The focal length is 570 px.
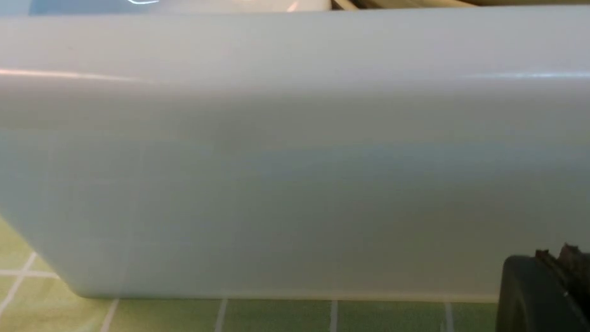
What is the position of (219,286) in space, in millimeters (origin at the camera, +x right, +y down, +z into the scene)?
(-32, 51, 247)

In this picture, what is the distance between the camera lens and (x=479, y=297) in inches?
9.38

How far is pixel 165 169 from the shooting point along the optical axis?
17.9 centimetres

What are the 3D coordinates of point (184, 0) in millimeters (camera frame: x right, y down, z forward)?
(-58, -87, 303)

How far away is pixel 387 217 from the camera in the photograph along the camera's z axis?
19.1cm

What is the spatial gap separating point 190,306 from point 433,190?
130mm

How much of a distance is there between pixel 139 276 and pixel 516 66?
17.7 centimetres

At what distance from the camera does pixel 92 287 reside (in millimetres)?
256

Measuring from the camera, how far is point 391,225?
0.195 metres

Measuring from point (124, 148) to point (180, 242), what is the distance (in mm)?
56

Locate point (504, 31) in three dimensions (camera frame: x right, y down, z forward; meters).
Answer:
(0.049, -0.032, 0.131)

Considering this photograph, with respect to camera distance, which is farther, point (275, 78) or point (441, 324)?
point (441, 324)

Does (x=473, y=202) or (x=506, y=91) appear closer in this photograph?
(x=506, y=91)

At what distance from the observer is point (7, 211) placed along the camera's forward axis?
0.686 ft

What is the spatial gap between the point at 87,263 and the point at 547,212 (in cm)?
17.6

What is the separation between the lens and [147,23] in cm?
14.3

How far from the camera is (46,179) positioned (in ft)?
0.623

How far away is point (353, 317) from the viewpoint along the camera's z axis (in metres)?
0.242

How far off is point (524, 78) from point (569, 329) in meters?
0.057

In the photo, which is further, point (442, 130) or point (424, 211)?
point (424, 211)

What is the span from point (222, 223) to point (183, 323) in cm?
6.9

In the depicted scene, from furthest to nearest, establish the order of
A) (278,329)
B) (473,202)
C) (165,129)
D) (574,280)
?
(278,329), (473,202), (165,129), (574,280)

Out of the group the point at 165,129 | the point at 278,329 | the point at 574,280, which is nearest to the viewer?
the point at 574,280
